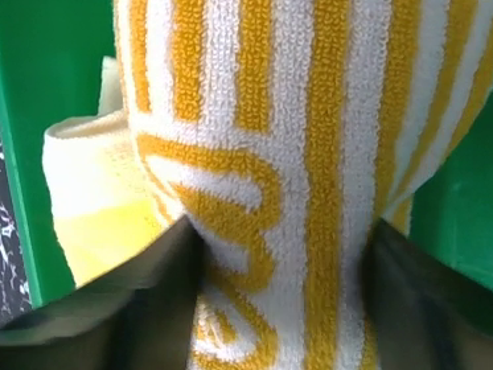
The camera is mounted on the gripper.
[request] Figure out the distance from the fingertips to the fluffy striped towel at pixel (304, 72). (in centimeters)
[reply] 5.9
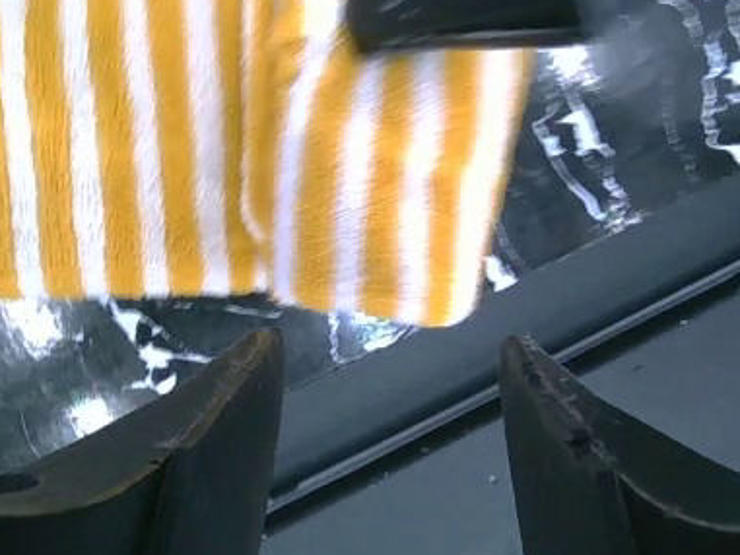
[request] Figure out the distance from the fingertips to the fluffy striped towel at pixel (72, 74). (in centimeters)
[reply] 11.0
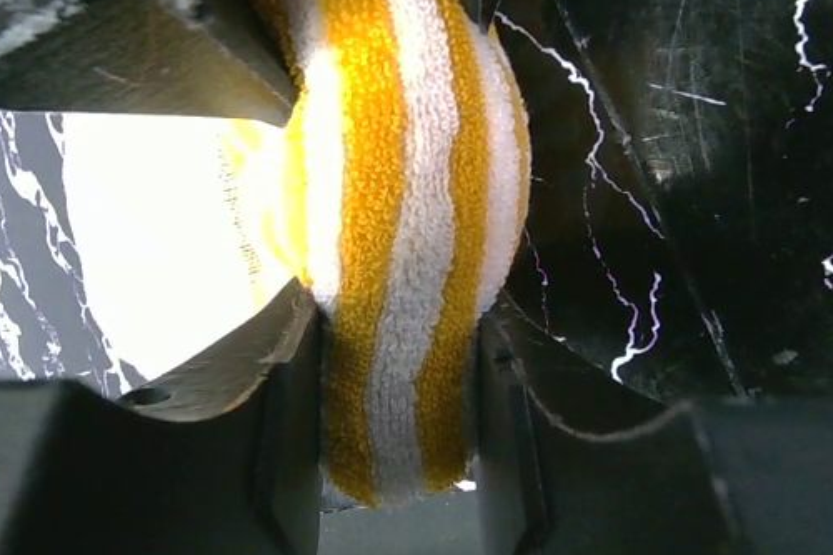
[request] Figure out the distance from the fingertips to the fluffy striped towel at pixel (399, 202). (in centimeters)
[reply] 5.0
